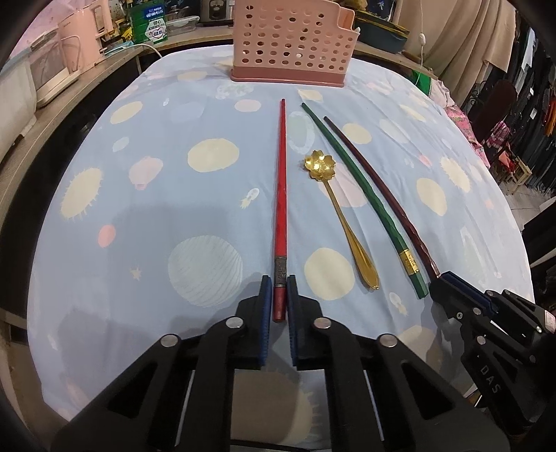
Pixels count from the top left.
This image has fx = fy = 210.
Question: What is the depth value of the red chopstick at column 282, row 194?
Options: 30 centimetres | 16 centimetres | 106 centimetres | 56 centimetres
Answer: 16 centimetres

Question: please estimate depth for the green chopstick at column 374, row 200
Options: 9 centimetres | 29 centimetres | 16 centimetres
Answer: 16 centimetres

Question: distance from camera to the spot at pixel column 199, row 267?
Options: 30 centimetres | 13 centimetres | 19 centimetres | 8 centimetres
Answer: 13 centimetres

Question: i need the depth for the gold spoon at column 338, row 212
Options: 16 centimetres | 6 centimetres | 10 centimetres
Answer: 16 centimetres

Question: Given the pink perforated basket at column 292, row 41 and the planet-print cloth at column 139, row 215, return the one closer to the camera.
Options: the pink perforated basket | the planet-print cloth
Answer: the planet-print cloth

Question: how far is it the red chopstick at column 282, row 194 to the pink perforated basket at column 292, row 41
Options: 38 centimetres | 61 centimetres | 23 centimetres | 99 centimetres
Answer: 23 centimetres

